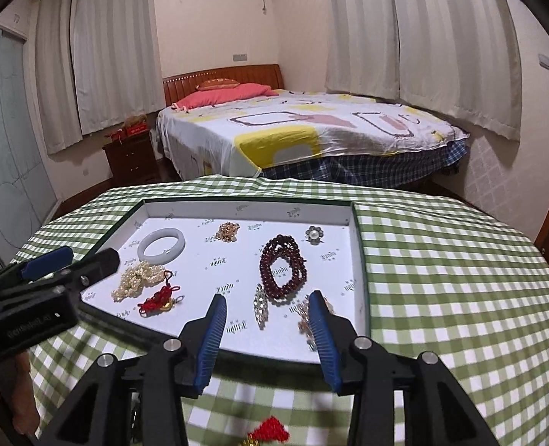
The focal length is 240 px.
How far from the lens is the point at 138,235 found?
0.32m

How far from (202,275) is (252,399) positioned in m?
0.14

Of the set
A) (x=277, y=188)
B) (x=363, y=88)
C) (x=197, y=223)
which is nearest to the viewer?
(x=197, y=223)

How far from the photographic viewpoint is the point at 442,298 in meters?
0.19

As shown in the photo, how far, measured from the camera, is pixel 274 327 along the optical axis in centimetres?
18.8

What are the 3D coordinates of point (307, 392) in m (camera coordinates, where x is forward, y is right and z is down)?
(0.138, 0.026, 0.123)

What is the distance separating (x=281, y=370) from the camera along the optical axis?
148mm

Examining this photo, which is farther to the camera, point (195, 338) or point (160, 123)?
point (160, 123)

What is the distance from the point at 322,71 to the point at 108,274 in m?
2.42

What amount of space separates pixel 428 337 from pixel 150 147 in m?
2.26

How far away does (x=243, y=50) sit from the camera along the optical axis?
2152mm

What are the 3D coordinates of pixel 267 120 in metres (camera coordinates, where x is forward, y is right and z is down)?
(0.664, -0.018, -0.312)

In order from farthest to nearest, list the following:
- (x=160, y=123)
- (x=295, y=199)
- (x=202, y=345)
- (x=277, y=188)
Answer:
(x=160, y=123) > (x=277, y=188) > (x=295, y=199) > (x=202, y=345)

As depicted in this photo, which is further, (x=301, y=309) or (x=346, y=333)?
(x=301, y=309)

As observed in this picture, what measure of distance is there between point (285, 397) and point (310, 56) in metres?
2.62

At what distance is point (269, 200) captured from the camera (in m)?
0.31

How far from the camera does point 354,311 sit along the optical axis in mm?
194

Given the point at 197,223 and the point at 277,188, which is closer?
the point at 197,223

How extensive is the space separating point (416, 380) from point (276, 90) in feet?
8.89

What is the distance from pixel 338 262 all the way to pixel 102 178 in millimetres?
2628

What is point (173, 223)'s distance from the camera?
0.34 metres

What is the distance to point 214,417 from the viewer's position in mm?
122

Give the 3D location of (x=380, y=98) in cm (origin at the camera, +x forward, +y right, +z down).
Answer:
(144.2, 79.3, -94.4)
